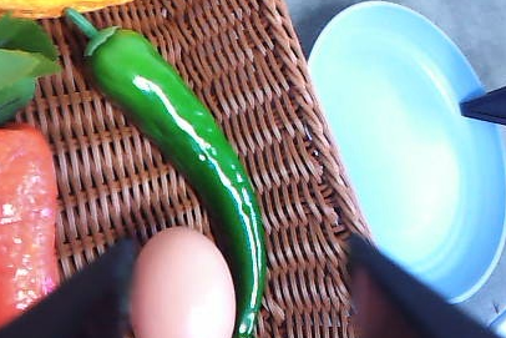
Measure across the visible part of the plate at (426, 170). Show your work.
Physical size ≈ 20.9 cm
Edge pixels: (366, 3), (475, 291)
Apparent size = sqrt((475 - 366)^2 + (291 - 3)^2) = 308 px
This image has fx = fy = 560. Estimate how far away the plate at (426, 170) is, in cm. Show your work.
Distance from the camera = focal length * physical size / apparent size = 560 * 20.9 / 308 = 38.0 cm
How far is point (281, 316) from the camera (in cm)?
29.2
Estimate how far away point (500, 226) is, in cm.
41.4
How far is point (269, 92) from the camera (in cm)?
28.5
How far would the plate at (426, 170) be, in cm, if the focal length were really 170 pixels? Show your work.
Distance from the camera = focal length * physical size / apparent size = 170 * 20.9 / 308 = 11.5 cm
